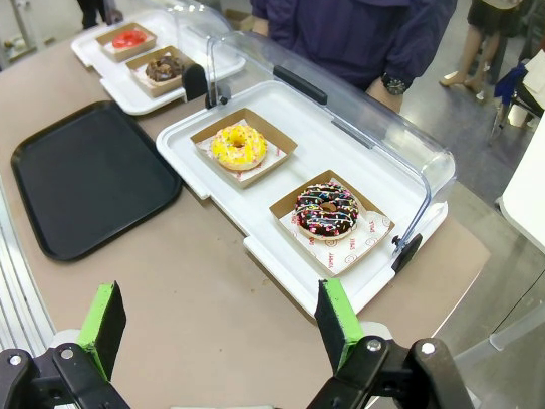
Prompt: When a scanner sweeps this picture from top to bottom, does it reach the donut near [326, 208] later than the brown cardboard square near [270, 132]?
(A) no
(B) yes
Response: (B) yes

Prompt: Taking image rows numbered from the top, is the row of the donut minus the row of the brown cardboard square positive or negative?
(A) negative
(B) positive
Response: (B) positive

